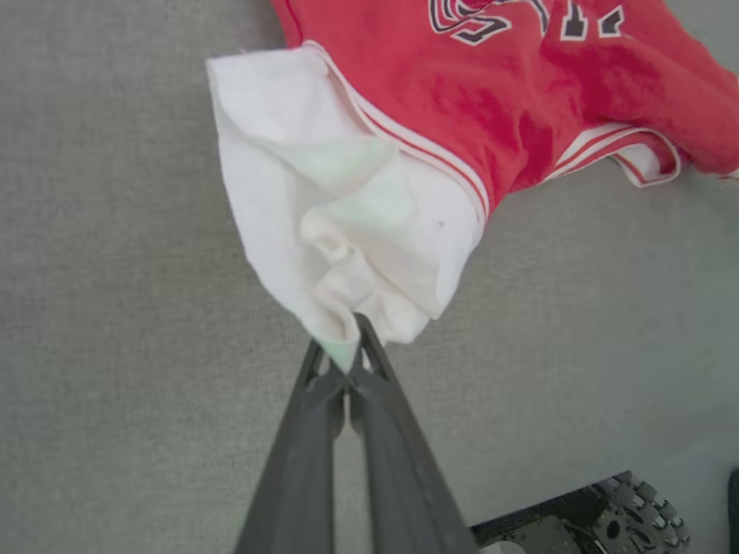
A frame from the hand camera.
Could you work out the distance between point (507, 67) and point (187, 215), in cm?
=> 17.6 centimeters.
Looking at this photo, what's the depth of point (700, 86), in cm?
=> 21.7 centimeters.
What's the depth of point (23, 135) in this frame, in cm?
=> 16.3 centimeters.
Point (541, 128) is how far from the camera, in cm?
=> 19.5 centimeters.
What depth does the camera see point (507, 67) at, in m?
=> 0.191 meters.
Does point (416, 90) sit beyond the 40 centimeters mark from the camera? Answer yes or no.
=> No.
